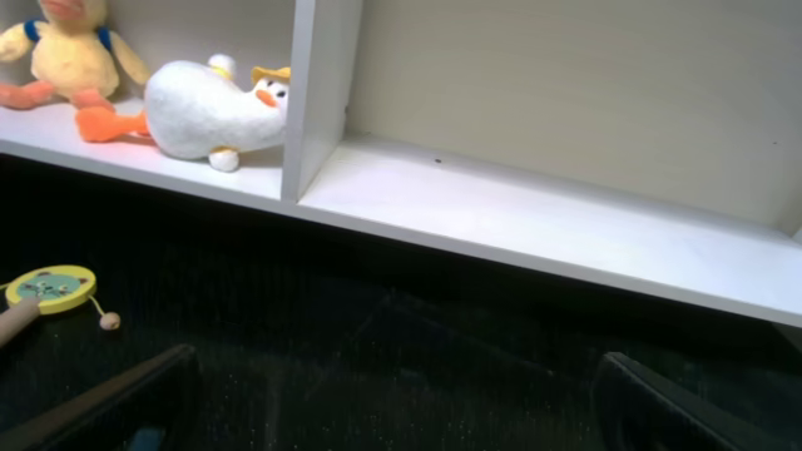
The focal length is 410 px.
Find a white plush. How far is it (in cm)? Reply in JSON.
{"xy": [207, 113], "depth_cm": 30.2}
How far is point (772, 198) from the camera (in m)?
0.485
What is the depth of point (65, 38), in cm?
36.1
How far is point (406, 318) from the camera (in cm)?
36.3
